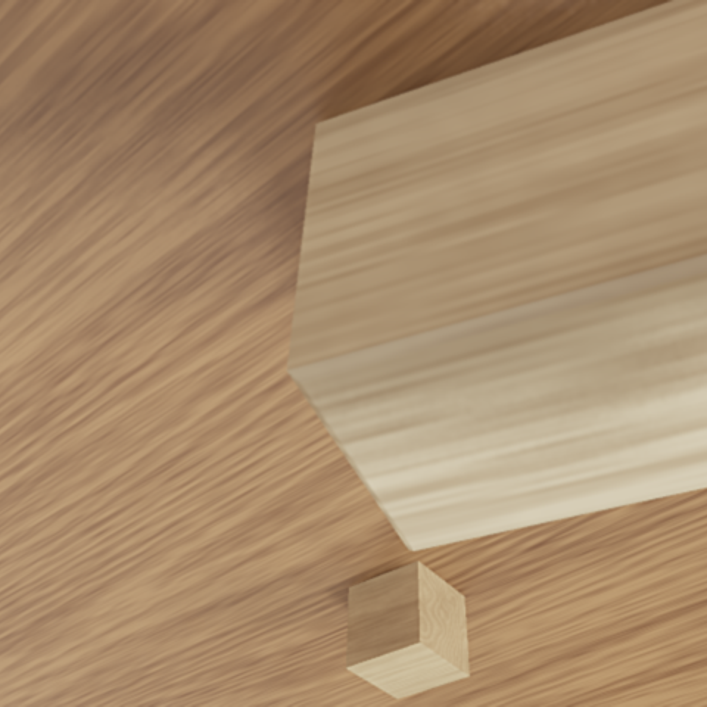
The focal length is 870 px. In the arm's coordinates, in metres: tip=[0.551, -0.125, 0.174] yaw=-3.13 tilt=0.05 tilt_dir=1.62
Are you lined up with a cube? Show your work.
Cube: at (407, 631)
Where the gripper would land: (338, 52)
Error right in the image ≈ 0.011 m
Error up in the image ≈ -0.161 m
Image right, in the arm's axes = (cos(yaw), sin(yaw)) = (cos(-3.13), sin(-3.13)) = (-1.000, -0.012)
Image up, in the arm's axes = (-sin(yaw), cos(yaw)) = (0.012, -1.000)
Move = error right × image right + error up × image up = 0.011 × (-1.000, -0.012) + (-0.161) × (0.012, -1.000) = (-0.013, 0.161) m
New position = tip + move = (0.551, -0.125) + (-0.013, 0.161) = (0.538, 0.036) m
Distance to move = √((-0.013)² + 0.161²) = 0.162 m
Lined up (within 0.02 m)? 0.162 ≥ 0.02, so no
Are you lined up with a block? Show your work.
Block: at (594, 276)
Where the gripper would land: (338, 52)
Error right in the image ≈ 0.034 m
Error up in the image ≈ 0.002 m
Image right, in the arm's axes = (cos(yaw), sin(yaw)) = (cos(-3.13), sin(-3.13)) = (-1.000, -0.012)
Image up, in the arm's axes = (-sin(yaw), cos(yaw)) = (0.012, -1.000)
Move = error right × image right + error up × image up = 0.034 × (-1.000, -0.012) + 0.002 × (0.012, -1.000) = (-0.034, -0.002) m
New position = tip + move = (0.551, -0.125) + (-0.034, -0.002) = (0.517, -0.127) m
Distance to move = √((-0.034)² + (-0.002)²) = 0.034 m
Lined up (within 0.02 m)? 0.034 ≥ 0.02, so no
